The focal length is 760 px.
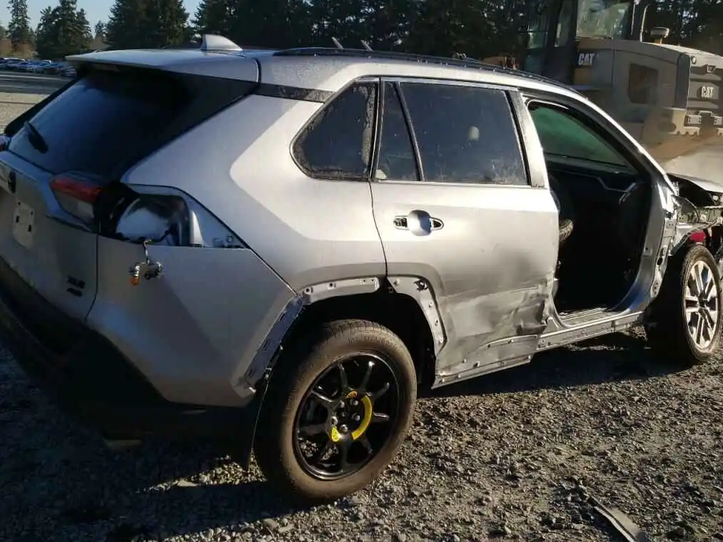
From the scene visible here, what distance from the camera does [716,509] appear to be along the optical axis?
11.5 ft

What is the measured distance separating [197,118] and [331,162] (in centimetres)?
59

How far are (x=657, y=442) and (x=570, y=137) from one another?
2.75 metres

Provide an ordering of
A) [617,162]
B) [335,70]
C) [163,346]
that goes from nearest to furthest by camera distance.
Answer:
1. [163,346]
2. [335,70]
3. [617,162]

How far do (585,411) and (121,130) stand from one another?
9.95 ft

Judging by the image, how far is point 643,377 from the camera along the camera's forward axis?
5.04 meters

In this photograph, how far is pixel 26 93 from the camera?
38.8 metres

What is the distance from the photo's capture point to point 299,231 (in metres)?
2.98

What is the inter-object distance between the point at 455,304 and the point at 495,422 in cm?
98

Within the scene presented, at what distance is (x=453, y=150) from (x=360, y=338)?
1.11 m

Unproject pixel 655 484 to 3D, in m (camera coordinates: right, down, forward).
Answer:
(1.40, 1.02, 3.69)

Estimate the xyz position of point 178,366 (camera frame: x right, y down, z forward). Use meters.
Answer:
(-0.68, 0.35, 2.83)

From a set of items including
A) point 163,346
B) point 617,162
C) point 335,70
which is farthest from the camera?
point 617,162

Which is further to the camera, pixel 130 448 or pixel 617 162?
pixel 617 162

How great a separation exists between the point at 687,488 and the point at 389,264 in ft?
5.98

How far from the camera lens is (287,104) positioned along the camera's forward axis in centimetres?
309

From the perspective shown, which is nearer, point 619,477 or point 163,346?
point 163,346

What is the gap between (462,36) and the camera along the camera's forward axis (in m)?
54.8

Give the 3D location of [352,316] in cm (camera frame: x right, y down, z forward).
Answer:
(-4, 20, 335)

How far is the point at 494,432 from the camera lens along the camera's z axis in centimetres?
414

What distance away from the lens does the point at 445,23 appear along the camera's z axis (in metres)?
54.1

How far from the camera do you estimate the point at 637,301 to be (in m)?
4.89

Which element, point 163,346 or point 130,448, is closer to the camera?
point 163,346
